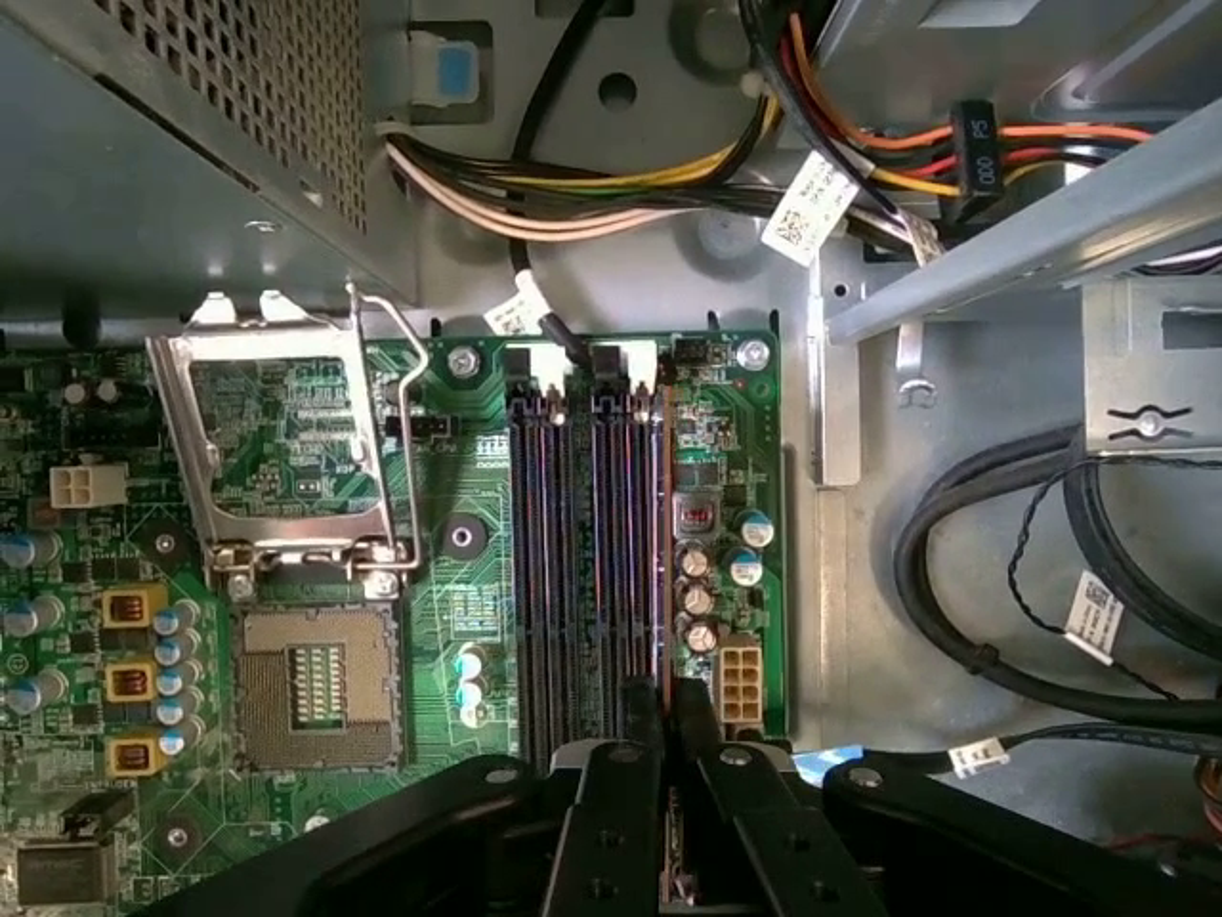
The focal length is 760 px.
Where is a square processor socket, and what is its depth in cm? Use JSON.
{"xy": [316, 667], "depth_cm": 18.8}
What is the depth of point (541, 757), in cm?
18.5
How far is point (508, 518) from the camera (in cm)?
18.8
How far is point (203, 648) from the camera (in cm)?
18.7
